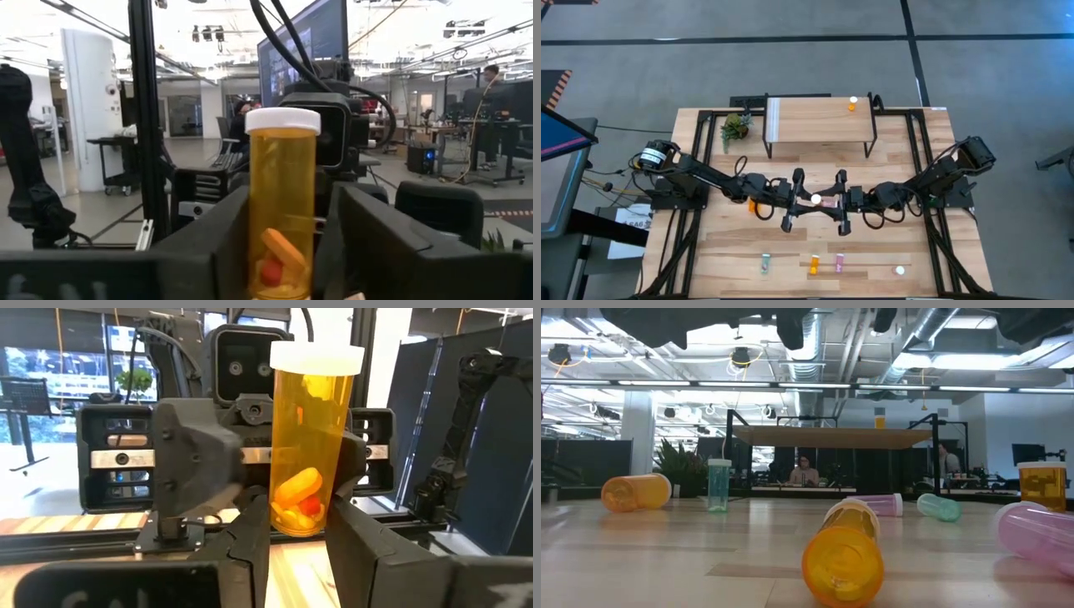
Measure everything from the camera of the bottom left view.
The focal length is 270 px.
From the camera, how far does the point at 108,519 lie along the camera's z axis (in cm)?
62.5

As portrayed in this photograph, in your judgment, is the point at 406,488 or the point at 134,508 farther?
the point at 406,488

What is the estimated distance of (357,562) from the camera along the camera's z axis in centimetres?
7.1

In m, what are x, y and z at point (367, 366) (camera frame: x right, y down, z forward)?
(0.189, -0.183, 0.520)

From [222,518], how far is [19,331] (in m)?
4.520

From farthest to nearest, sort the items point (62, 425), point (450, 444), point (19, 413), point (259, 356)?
1. point (62, 425)
2. point (19, 413)
3. point (450, 444)
4. point (259, 356)

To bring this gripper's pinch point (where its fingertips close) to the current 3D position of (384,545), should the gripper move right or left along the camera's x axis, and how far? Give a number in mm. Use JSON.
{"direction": "right", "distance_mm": 18}

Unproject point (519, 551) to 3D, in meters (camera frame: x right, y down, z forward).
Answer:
(1.760, 0.642, 1.882)

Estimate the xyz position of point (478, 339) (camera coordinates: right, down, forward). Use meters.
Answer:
(1.717, -0.996, 2.190)

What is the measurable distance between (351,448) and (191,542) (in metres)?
0.485

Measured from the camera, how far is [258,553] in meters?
0.071

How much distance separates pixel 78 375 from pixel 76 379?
73 mm

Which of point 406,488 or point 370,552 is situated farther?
point 406,488

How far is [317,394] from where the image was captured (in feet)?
0.252

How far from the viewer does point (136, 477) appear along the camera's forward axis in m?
0.156

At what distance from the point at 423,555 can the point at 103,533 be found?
617 mm

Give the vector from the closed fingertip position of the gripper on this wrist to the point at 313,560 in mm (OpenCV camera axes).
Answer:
(75, 172, 408)

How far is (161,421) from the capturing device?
0.135m

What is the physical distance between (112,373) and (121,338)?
0.503 metres

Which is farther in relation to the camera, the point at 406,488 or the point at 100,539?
the point at 406,488

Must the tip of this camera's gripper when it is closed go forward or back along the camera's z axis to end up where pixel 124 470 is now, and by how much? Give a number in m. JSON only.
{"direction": "forward", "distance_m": 0.036}

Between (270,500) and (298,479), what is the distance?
0.059 ft

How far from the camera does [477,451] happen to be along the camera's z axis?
2204 millimetres

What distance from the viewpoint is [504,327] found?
2012mm

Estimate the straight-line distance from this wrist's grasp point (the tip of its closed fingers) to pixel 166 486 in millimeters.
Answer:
67

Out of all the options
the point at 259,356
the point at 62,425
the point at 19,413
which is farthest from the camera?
the point at 62,425

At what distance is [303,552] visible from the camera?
54.1 cm
